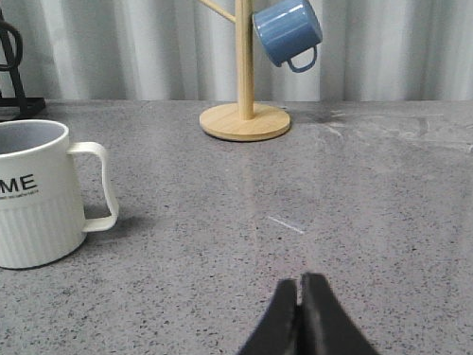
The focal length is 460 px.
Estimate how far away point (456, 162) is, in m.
0.542
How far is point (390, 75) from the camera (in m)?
0.775
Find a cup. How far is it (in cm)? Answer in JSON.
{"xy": [42, 222], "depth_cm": 34.3}
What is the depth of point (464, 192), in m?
0.472
